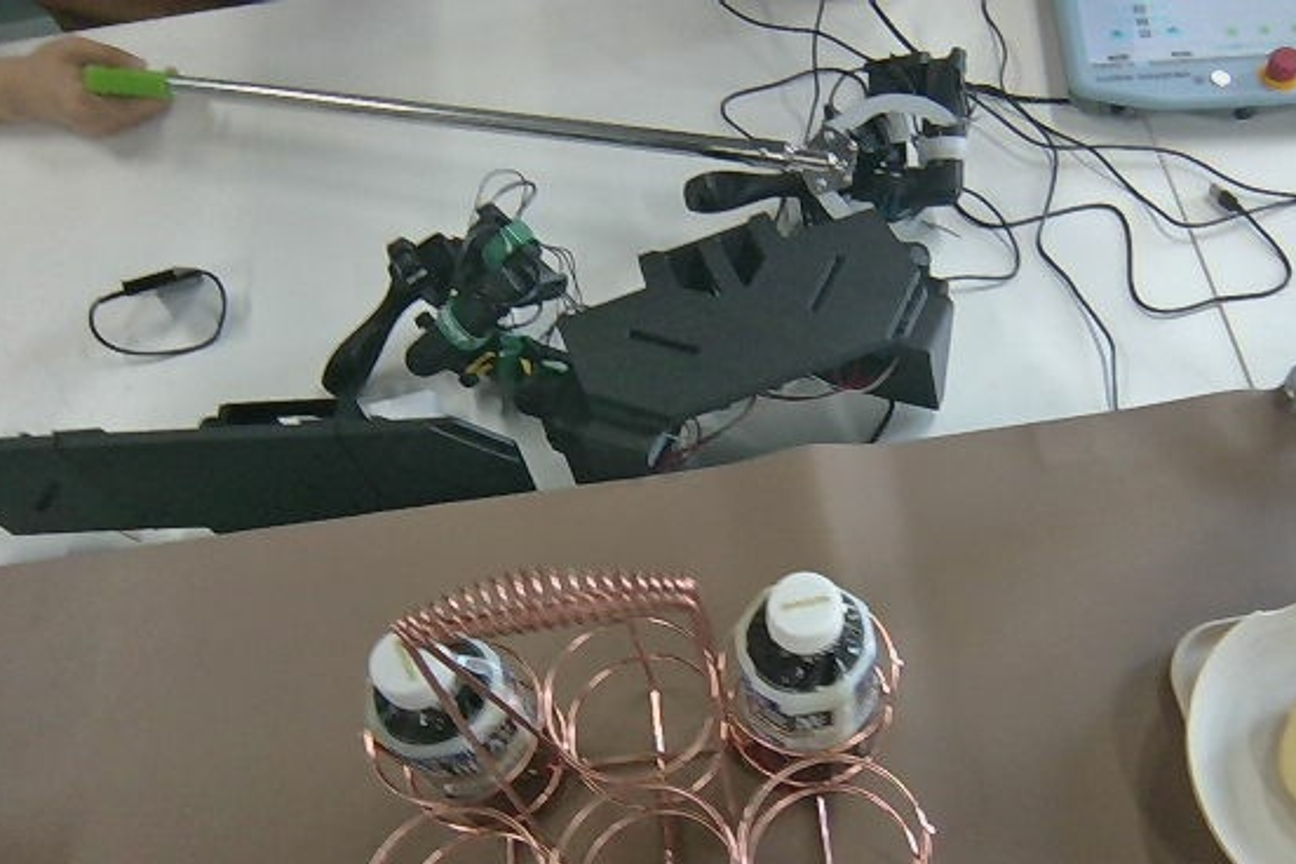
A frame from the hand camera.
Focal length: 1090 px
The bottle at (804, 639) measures 5.7 centimeters across.
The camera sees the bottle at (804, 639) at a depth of 43.9 centimeters.
